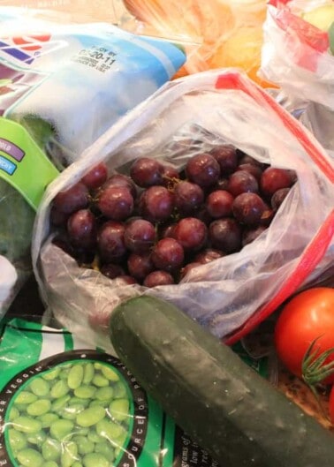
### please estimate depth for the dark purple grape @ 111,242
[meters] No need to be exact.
0.49

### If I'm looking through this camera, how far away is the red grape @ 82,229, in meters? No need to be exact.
0.50

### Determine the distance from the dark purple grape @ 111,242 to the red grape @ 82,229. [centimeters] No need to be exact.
2

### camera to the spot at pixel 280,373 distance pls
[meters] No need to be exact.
0.50

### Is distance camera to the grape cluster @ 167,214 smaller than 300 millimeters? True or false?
false

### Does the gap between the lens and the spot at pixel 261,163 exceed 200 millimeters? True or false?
true

